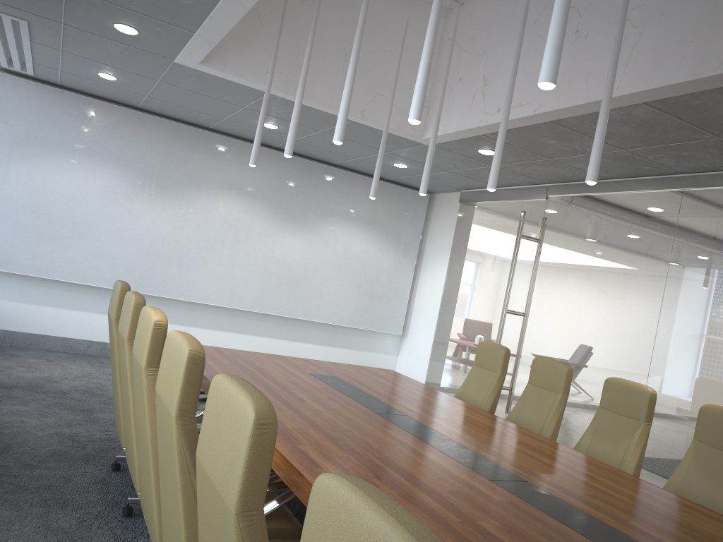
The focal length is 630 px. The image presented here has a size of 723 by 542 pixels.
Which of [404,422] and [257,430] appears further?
[404,422]

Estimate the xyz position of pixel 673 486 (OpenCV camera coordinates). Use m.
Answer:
(2.03, 1.40, 4.07)

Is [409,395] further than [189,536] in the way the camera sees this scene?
Yes

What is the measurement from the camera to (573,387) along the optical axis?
24.2 feet

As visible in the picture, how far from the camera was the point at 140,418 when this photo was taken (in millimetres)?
3158

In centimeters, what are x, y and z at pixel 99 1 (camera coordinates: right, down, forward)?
(-206, -212, 492)

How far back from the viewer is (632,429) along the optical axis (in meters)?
4.52

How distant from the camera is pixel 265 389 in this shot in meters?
4.26

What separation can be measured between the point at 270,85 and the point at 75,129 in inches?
145

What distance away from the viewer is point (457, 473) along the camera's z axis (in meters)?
3.11

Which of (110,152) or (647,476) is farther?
(110,152)

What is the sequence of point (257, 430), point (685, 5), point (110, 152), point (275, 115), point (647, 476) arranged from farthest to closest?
point (110, 152)
point (275, 115)
point (647, 476)
point (685, 5)
point (257, 430)

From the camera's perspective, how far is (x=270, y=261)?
31.5 ft

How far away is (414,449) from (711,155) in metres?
4.25

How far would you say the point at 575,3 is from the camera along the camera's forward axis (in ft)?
17.5

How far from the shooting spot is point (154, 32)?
5.41 m

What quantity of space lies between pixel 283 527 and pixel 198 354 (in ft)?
4.55

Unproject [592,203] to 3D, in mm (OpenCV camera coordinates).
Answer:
(2817, -821, 7627)

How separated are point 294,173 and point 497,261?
3.37 m

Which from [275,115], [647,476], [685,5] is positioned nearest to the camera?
[685,5]

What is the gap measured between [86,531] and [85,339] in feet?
18.3

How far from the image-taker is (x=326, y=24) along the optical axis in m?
6.58

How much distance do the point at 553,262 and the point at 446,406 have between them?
12.1 ft
